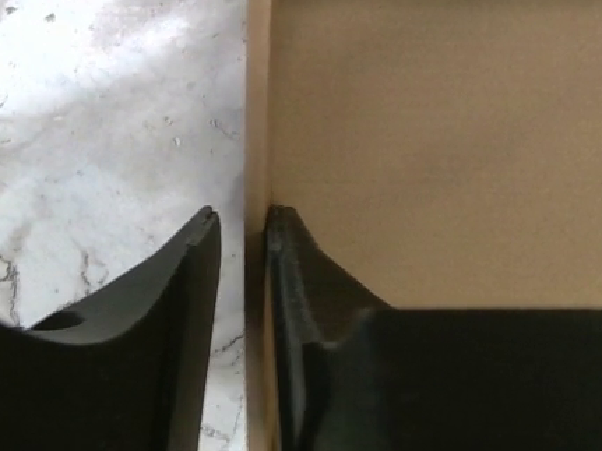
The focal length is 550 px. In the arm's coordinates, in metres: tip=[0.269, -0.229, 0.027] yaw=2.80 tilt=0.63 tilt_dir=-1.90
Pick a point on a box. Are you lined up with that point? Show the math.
Box: at (481, 27)
Where the gripper would land if lowered straight down: (244, 217)
Gap right in the image ~ 0.063 m
Gap up in the image ~ 0.050 m
Image right, in the arm's axes = (cos(yaw), sin(yaw)) = (cos(2.80), sin(2.80)) = (-0.942, 0.335)
Image up, in the arm's axes = (-sin(yaw), cos(yaw)) = (-0.335, -0.942)
Move = gap right * image right + gap up * image up = 0.063 * (-0.942, 0.335) + 0.050 * (-0.335, -0.942) = (-0.076, -0.026) m
Goal = tip + move = (0.269, -0.229) + (-0.076, -0.026) = (0.193, -0.255) m
Distance to move = sqrt((-0.076)**2 + (-0.026)**2) = 0.080 m
Lined up (within 0.02 m)? 0.080 >= 0.02, so no
